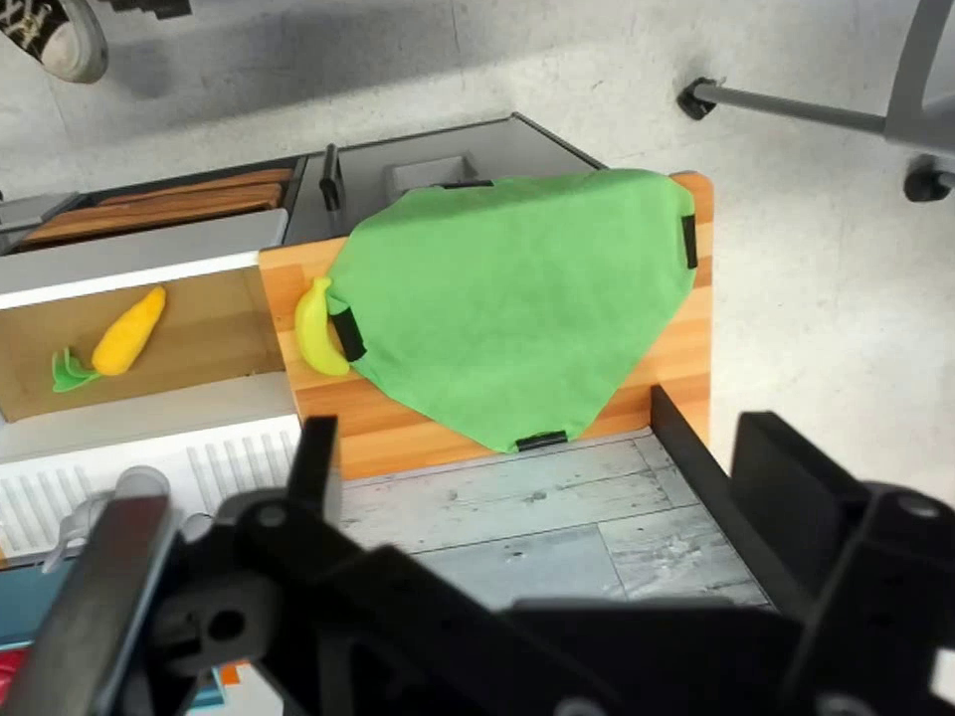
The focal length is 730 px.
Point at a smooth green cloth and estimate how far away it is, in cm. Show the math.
Pixel: (517, 299)
Endpoints: (297, 335), (685, 299)
Apparent size = √((685 − 297)² + (335 − 299)²) = 390 px
True size ≈ 36.3 cm
Distance = focal length × true size / apparent size = 730 × 36.3 / 390 = 67.9 cm
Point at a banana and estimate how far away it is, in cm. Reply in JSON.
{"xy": [313, 328], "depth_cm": 64.4}
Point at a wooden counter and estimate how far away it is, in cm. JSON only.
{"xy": [398, 434], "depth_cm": 71.7}
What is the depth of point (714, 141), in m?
1.263
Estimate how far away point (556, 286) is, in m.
0.670
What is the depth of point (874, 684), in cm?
7.5
